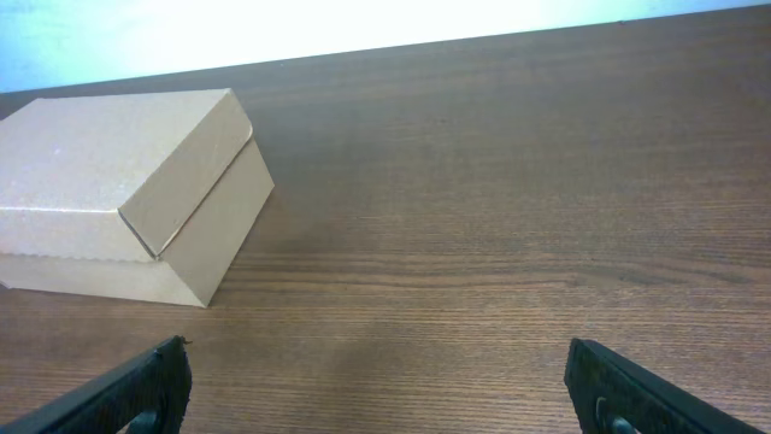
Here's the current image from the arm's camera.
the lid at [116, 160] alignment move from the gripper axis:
left: 16.9 centimetres, up: 0.1 centimetres
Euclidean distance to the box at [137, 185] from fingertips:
19.5 centimetres
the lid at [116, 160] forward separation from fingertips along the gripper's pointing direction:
16.4 centimetres
